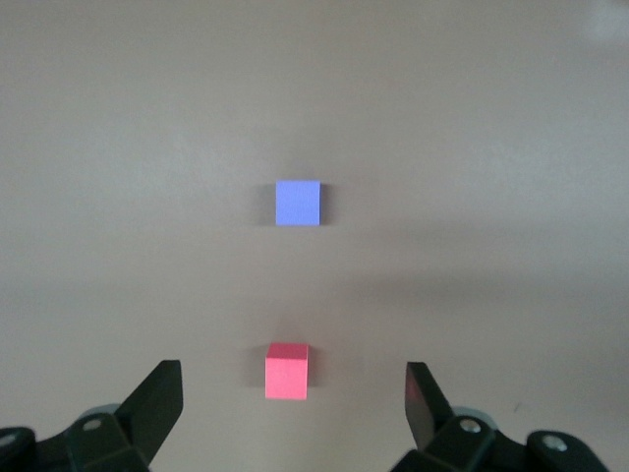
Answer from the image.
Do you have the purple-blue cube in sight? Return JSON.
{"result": true}
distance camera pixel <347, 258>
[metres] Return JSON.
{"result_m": 0.593}
